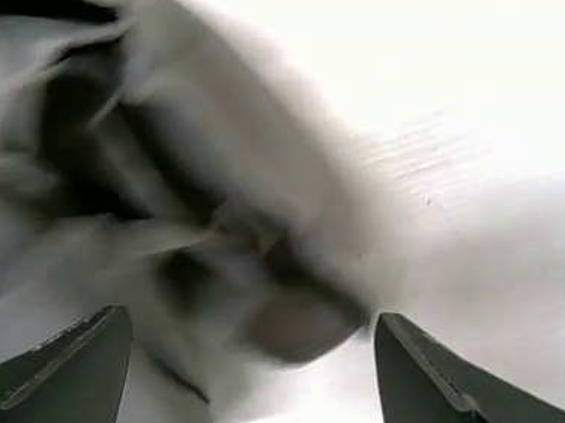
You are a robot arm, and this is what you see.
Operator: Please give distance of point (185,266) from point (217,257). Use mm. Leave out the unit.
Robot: 13
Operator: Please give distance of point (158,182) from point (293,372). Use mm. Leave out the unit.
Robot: 134
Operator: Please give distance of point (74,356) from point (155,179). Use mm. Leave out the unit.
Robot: 124
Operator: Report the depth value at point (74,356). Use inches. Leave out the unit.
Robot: 4.3
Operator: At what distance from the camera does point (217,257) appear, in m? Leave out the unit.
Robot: 0.235
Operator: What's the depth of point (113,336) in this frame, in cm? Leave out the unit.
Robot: 13.7
